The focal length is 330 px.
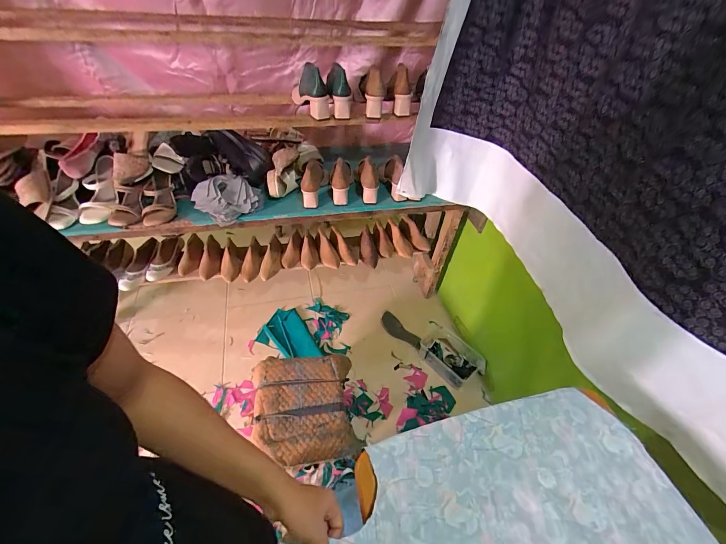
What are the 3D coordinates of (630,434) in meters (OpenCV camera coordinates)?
(0.463, 0.283, 0.566)

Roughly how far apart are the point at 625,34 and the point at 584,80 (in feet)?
0.361

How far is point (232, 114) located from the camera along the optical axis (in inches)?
46.29

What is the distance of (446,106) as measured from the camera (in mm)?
1027

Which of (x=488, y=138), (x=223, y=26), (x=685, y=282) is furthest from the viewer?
(x=488, y=138)

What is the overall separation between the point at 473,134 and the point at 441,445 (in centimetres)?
96.4

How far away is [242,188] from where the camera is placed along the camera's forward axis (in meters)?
1.047

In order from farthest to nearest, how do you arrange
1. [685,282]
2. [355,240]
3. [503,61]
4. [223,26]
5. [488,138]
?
[355,240]
[488,138]
[503,61]
[223,26]
[685,282]

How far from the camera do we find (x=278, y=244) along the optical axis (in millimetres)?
1528

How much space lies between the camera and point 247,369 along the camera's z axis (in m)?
1.317

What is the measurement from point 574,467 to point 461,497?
199mm

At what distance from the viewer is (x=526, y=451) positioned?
1.713ft

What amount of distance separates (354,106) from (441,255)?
727mm

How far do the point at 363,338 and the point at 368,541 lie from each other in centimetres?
108.8

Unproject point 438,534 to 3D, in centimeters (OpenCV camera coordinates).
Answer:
(10.0, 34.8, 43.3)

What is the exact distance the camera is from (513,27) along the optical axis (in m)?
0.904

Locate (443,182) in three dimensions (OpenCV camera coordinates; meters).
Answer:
(0.297, -0.331, 1.205)

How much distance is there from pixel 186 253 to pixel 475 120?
130.9 centimetres

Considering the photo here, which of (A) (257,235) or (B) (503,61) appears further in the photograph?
(A) (257,235)

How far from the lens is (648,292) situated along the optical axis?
0.602 metres

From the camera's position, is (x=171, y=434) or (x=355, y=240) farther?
(x=355, y=240)

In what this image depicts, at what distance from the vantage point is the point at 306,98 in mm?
1008

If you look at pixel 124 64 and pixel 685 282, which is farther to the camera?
pixel 124 64
